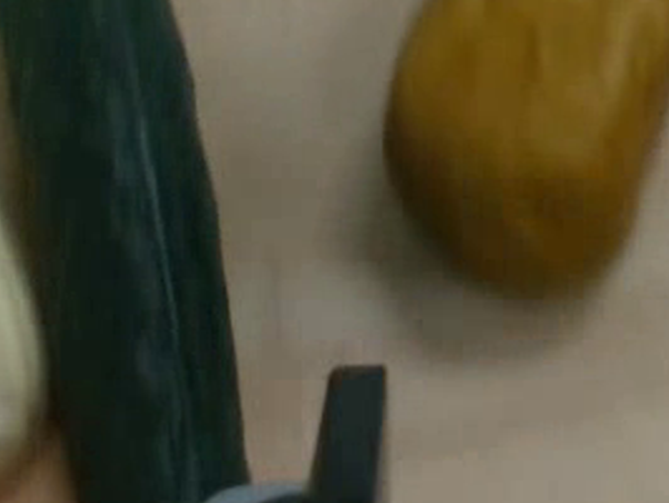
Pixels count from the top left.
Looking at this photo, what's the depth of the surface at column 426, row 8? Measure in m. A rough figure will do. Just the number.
0.32
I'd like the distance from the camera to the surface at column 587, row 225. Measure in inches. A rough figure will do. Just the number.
12
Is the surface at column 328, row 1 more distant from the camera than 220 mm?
Yes.
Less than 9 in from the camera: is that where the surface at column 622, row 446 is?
No.
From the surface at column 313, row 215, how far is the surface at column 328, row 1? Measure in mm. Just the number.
53
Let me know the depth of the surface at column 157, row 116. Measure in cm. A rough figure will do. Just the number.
33
